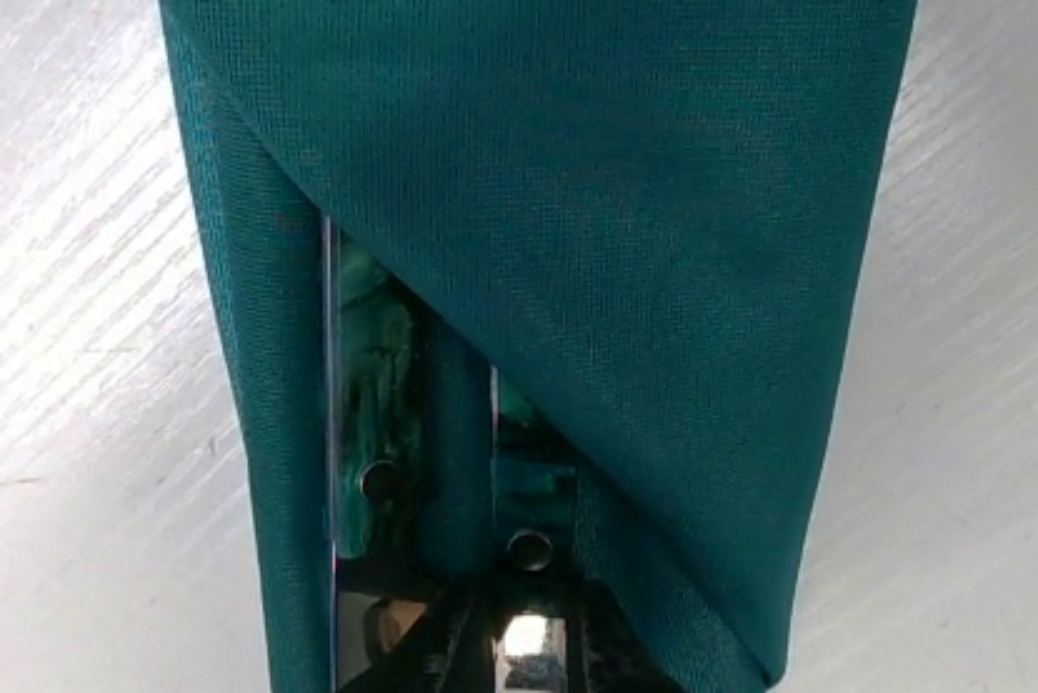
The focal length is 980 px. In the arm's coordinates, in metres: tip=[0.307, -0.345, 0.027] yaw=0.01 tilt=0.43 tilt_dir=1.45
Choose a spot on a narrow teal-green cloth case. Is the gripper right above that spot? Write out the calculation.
Narrow teal-green cloth case: pixel (594, 98)
Where the gripper would land: (531, 593)
Error right in the picture ≈ 0.009 m
Error up in the picture ≈ 0.072 m
Picture right, in the arm's axes = (cos(yaw), sin(yaw)) = (cos(0.01), sin(0.01)) = (1.000, 0.010)
Picture up, in the arm's axes = (-sin(yaw), cos(yaw)) = (-0.010, 1.000)
Move = error right * picture right + error up * picture up = 0.009 * (1.000, 0.010) + 0.072 * (-0.010, 1.000) = (0.008, 0.072) m
Goal = tip + move = (0.307, -0.345) + (0.008, 0.072) = (0.315, -0.273) m
Distance to move = sqrt(0.008^2 + 0.072^2) = 0.072 m
Lined up (within 0.02 m)? 0.072 >= 0.02, so no
